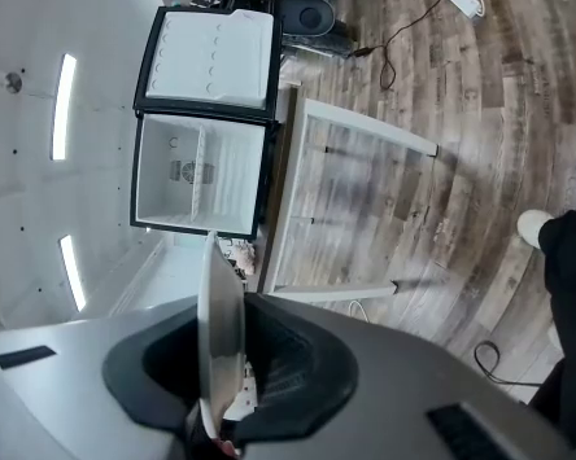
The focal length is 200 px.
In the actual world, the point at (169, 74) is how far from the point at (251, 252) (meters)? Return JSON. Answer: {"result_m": 0.744}
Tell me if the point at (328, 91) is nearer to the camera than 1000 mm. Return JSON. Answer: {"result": false}
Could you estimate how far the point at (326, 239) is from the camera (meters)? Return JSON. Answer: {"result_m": 1.857}
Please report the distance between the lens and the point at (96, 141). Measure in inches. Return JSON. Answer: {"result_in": 85.1}
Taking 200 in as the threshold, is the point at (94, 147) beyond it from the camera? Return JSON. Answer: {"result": false}
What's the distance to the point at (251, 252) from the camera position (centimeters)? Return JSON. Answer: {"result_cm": 83.2}
